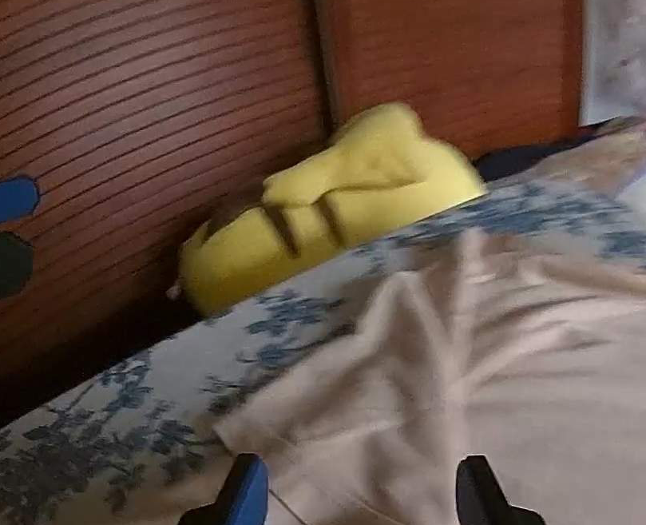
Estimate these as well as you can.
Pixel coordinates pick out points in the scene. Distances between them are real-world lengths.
(1) What is the distance between the spot at (140, 414) and the spot at (283, 307), measured point to point? Roughly is fine.
Solution: Estimated: 103mm.
(2) what is distance of the spot at (562, 77) to the camera
Roughly is fine.
Solution: Roughly 1081mm.
(3) Depth reading at the spot at (124, 23)? Roughly is fine.
Solution: Looks like 618mm.
(4) How far is the spot at (1, 139) from me, looking through this camera? Roughly is fine.
Solution: Close to 588mm.
(5) Which object has the greater depth, the spot at (283, 307) or the spot at (140, 414)?
Solution: The spot at (283, 307), by depth.
